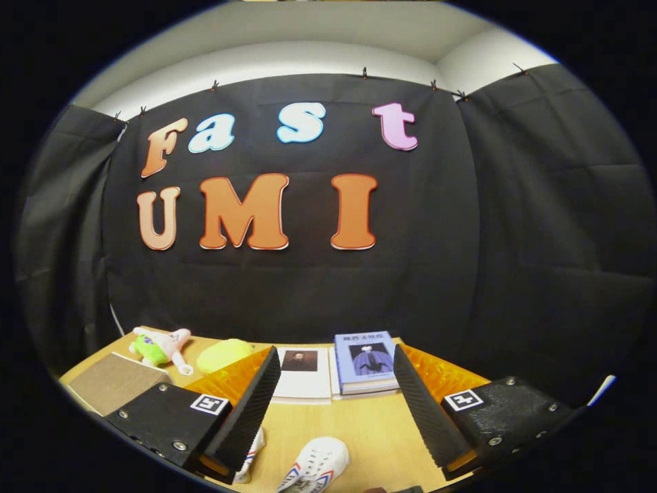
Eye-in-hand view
small doll (x, y):
(161, 346)
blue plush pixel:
Can't see any blue plush
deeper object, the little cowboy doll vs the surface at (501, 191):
Little cowboy doll not visible
